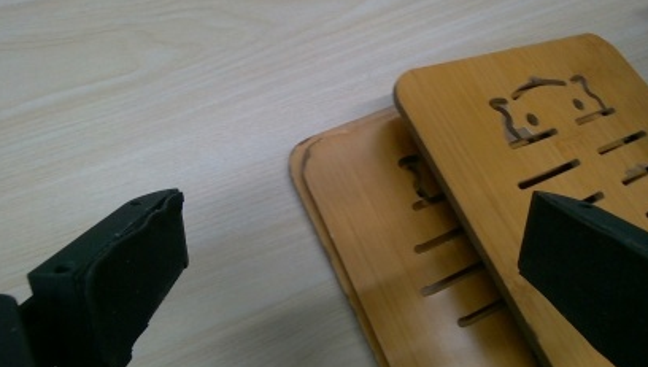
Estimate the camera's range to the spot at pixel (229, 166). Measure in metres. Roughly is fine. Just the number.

0.15

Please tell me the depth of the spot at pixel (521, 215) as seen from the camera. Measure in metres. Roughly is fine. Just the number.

0.12

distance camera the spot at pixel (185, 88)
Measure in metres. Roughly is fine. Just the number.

0.16

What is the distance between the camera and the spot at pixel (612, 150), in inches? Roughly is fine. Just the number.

6

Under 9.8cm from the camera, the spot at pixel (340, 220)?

No.

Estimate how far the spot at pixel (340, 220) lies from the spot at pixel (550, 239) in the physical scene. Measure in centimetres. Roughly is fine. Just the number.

8

